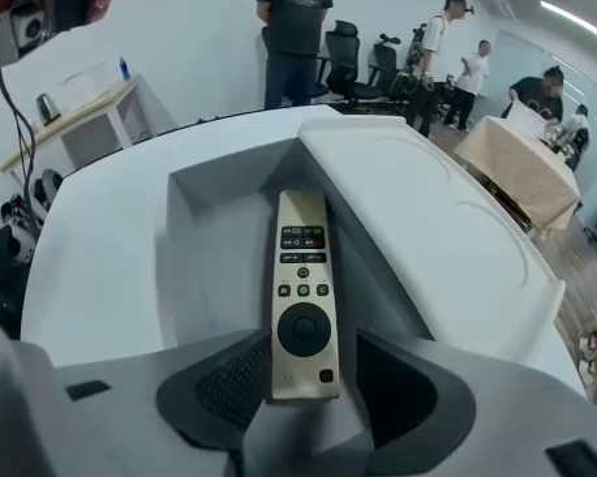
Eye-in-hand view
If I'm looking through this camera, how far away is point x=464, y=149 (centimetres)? About 108.0 cm
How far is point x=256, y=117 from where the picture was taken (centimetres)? About 36.4 cm
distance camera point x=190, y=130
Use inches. About 13.0 in
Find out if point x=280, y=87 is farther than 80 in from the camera No
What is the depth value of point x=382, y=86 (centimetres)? About 204.6 cm
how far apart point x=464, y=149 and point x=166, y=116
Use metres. About 2.756 m
